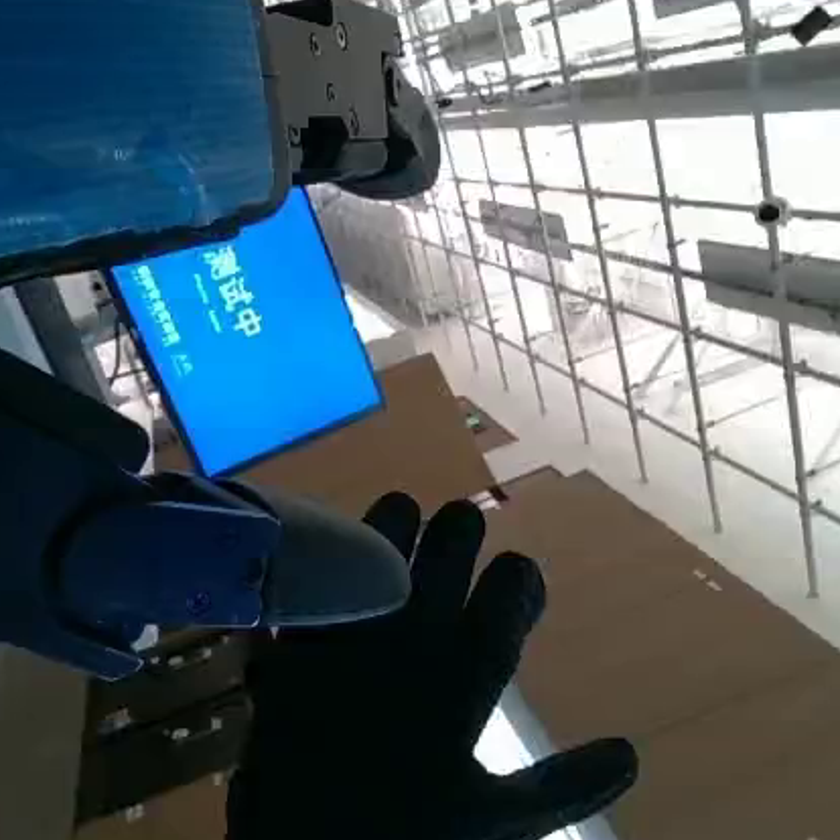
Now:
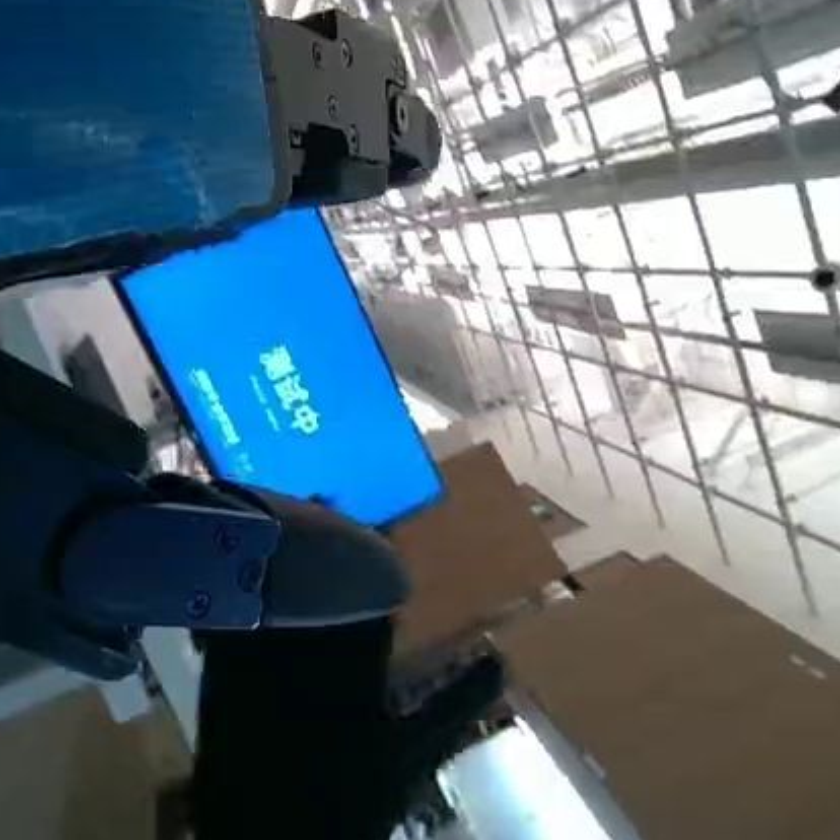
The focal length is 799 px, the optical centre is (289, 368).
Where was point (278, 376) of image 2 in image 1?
[223, 276]
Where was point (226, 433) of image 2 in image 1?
[166, 331]
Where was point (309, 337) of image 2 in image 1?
[256, 239]
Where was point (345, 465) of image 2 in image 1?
[286, 371]
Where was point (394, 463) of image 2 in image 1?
[335, 371]
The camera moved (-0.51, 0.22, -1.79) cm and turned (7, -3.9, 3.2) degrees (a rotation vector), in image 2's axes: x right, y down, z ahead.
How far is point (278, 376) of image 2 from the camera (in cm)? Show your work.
Match in image 1: (223, 276)
Lens distortion: small
With the camera's turn undone = (223, 276) rotated by (-7, 3.9, -3.2) degrees = (276, 376)
Shift in x = 276 − 278 = -2 px, too small to triangulate
Depth ≈ 128.9 cm
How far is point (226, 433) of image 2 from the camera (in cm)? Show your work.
Match in image 1: (166, 331)
Lens distortion: small
With the camera's turn undone = (166, 331) rotated by (-7, 3.9, -3.2) degrees = (222, 434)
Shift in x = 222 − 226 = -4 px, too small to triangulate
Depth ≈ 128.3 cm
